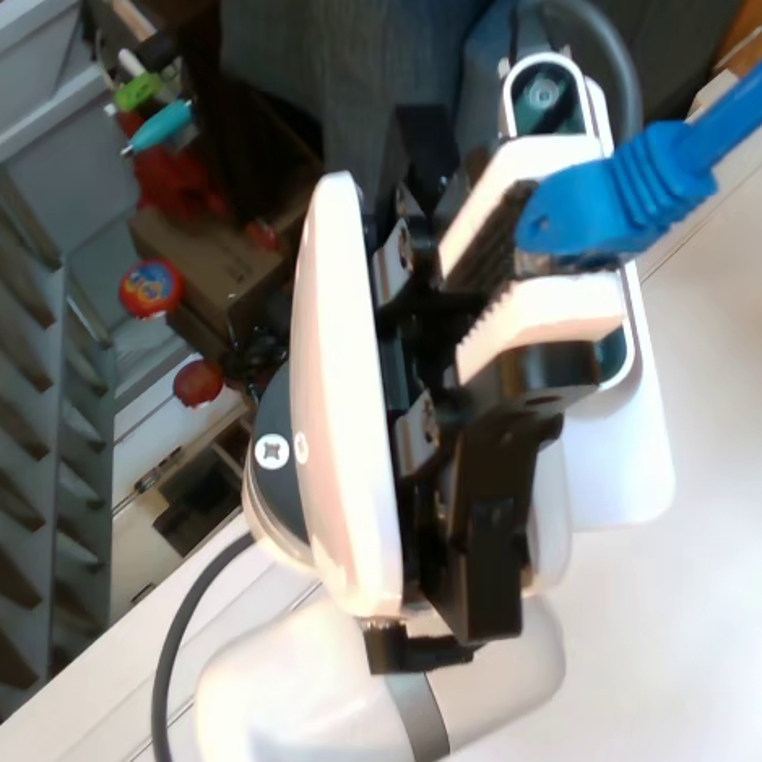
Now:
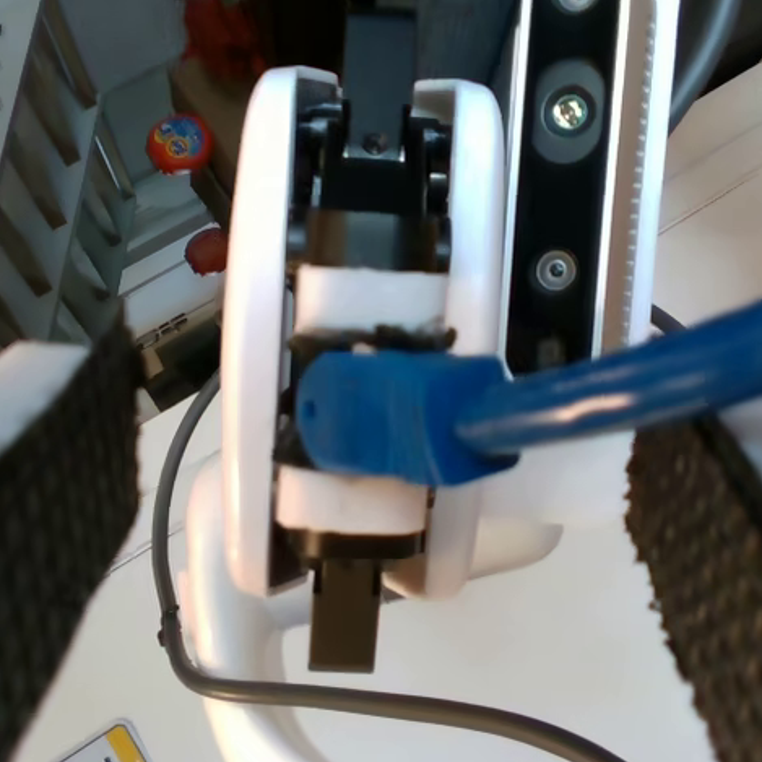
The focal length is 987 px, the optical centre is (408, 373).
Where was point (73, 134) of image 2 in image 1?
[45, 298]
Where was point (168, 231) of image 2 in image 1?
[151, 371]
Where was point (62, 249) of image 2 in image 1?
[53, 409]
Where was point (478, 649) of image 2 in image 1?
[540, 734]
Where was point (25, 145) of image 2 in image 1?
[0, 318]
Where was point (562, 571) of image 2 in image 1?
[607, 639]
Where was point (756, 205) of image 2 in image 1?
[713, 249]
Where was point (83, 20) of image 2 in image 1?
[38, 190]
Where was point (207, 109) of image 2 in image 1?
[170, 251]
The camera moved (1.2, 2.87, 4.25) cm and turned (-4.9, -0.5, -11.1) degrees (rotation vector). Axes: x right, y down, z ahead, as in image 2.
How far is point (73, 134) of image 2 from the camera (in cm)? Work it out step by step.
In image 1: (45, 298)
Lens distortion: small
Corrected for the turn = (45, 298) rotated by (4.9, 0.5, 11.1) degrees = (80, 144)
Disparity in y = 144 - 134 = 10 px
Pixels from centre = 144 - 373 = -229 px
Depth = (focal length × move down - pixels from centre × move ahead) / disparity = (987 × 2.87 - (-229) × 4.25) / 10 = (2832.69 - (-973.25)) / 10 = 3805.94 / 10 = 380.6 cm
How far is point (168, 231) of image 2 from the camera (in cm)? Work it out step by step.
In image 1: (151, 371)
Lens distortion: small
Corrected for the turn = (151, 371) rotated by (4.9, 0.5, 11.1) degrees = (172, 238)
Disparity in y = 238 - 231 = 7 px, too small to triangulate
Depth ≈ 471.4 cm
